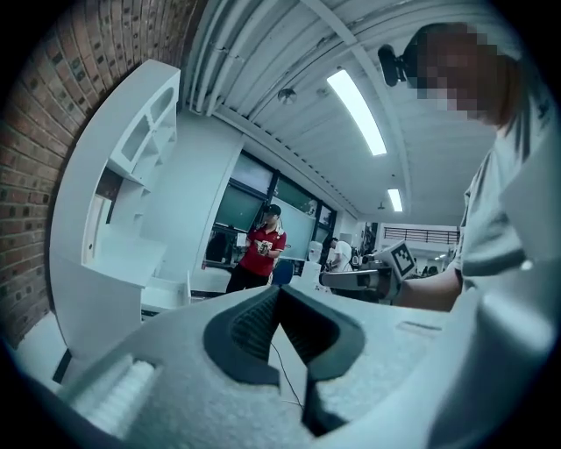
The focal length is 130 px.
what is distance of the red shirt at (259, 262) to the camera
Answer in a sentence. That's 141cm.
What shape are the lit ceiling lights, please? Long and rectangular
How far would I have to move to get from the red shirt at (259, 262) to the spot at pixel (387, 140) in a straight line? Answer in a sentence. They're about 245cm apart.
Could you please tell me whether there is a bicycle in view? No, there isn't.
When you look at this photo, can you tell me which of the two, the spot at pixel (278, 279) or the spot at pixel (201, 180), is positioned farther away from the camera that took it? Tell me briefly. Farther: the spot at pixel (278, 279)
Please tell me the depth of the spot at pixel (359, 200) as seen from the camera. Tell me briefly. Roughly 356cm from the viewpoint.
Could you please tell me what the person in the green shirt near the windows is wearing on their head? The person near the windows is wearing a red shirt, not a green one, and has a dark cap on.
